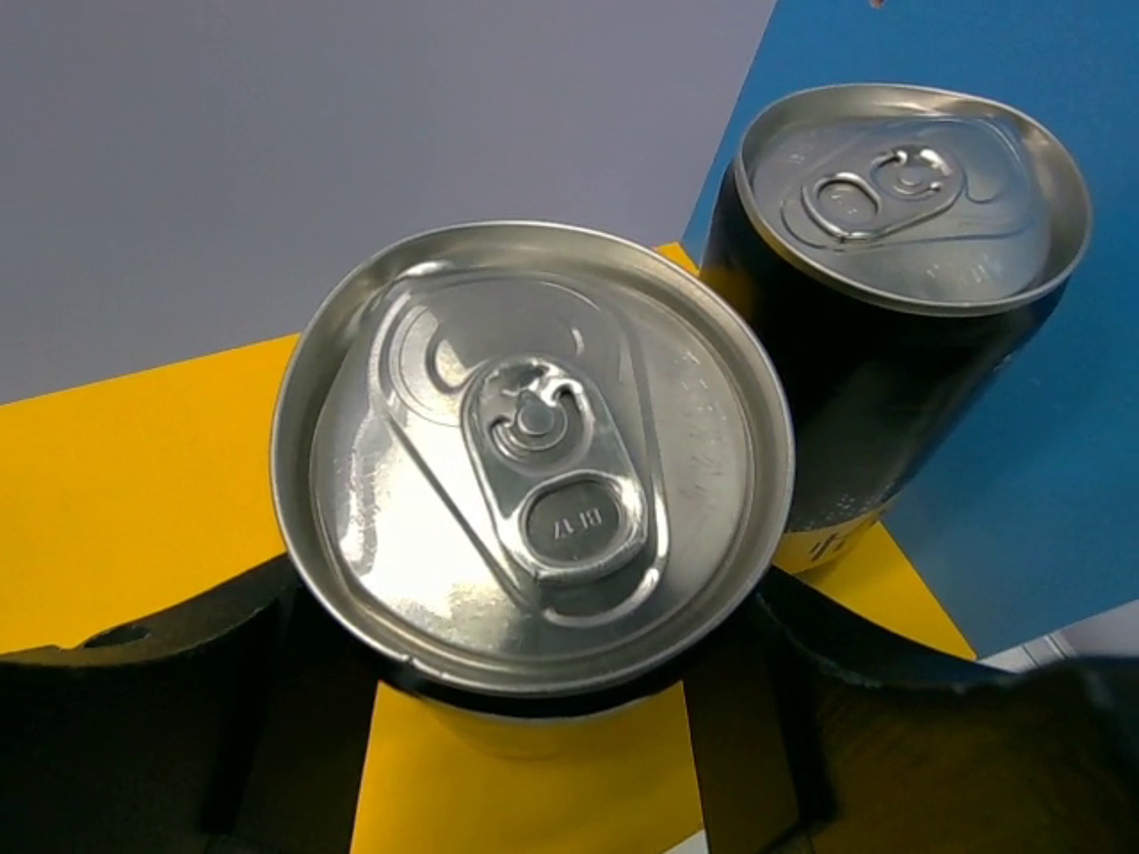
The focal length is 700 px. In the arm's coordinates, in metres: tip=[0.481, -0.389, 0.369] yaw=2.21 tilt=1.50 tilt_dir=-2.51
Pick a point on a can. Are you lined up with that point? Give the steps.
Can: pixel (531, 463)
Where the gripper would land if lowered straight down: (539, 514)
Gap right in the picture ≈ -0.009 m
Gap up in the picture ≈ -0.022 m, ignoring height (the point only appears above the landing spot because of the viewpoint)
Picture right, in the arm's axes = (cos(yaw), sin(yaw)) = (cos(2.21), sin(2.21)) = (-0.597, 0.803)
Picture up, in the arm's axes = (-sin(yaw), cos(yaw)) = (-0.803, -0.597)
Move = gap right × picture right + gap up × picture up = -0.009 × (-0.597, 0.803) + (-0.022) × (-0.803, -0.597) = (0.023, 0.006) m
Target = tip + move = (0.481, -0.389) + (0.023, 0.006) = (0.504, -0.383) m
Length of the move = √(0.023² + 0.006²) = 0.024 m
Lined up (within 0.02 m)? 0.024 ≥ 0.02, so no
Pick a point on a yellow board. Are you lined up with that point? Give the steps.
Yellow board: pixel (136, 506)
Where the gripper would land if lowered straight down: (539, 514)
Gap right in the picture ≈ -0.110 m
Gap up in the picture ≈ 0.025 m
Picture right, in the arm's axes = (cos(yaw), sin(yaw)) = (cos(2.21), sin(2.21)) = (-0.597, 0.803)
Picture up, in the arm's axes = (-sin(yaw), cos(yaw)) = (-0.803, -0.597)
Move = gap right × picture right + gap up × picture up = -0.110 × (-0.597, 0.803) + 0.025 × (-0.803, -0.597) = (0.046, -0.103) m
Target = tip + move = (0.481, -0.389) + (0.046, -0.103) = (0.527, -0.492) m
Length of the move = √(0.046² + (-0.103)²) = 0.113 m
Lined up (within 0.02 m)? 0.113 ≥ 0.02, so no
